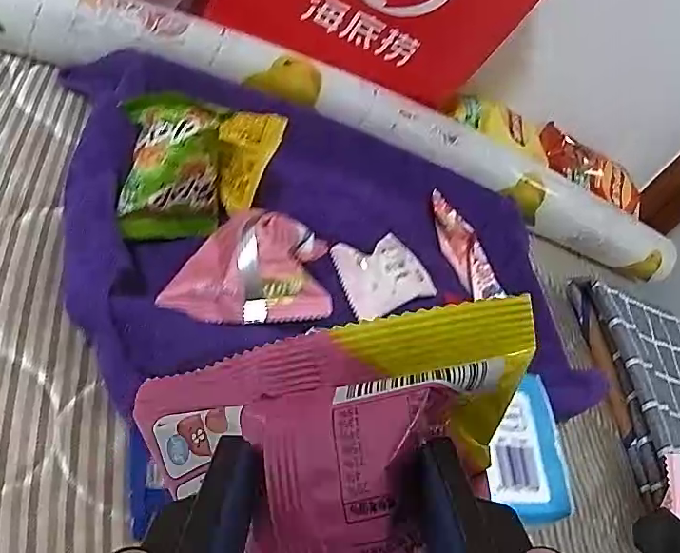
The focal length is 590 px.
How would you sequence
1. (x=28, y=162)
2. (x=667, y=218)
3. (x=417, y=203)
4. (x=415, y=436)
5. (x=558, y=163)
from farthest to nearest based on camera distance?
(x=667, y=218), (x=558, y=163), (x=417, y=203), (x=28, y=162), (x=415, y=436)

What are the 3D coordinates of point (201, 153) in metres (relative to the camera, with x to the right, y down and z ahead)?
(-0.070, -0.063, 0.287)

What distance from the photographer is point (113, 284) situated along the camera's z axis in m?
0.235

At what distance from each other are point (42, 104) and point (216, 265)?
178mm

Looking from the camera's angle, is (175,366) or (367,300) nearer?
(175,366)

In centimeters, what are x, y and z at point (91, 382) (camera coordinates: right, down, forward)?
(-11.4, 4.8, 24.7)

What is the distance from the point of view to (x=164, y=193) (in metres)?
0.284

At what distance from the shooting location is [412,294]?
38.4 centimetres

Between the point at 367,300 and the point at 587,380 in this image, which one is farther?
the point at 587,380

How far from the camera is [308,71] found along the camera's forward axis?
1.300 feet

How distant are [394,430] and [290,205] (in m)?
0.294

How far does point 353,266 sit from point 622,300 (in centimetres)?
32.5

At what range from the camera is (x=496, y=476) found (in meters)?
0.262

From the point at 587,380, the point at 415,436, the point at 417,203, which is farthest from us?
the point at 417,203

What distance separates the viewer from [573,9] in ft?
1.830

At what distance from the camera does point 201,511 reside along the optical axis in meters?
0.085

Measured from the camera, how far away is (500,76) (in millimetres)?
622

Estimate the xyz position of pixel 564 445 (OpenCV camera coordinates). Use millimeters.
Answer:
(171, 127, 409)

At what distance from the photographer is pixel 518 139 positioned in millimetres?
592

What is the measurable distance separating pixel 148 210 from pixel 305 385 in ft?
0.639

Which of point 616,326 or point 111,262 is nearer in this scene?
point 111,262

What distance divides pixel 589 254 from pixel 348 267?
0.374 m

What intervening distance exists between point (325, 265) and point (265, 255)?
0.102m
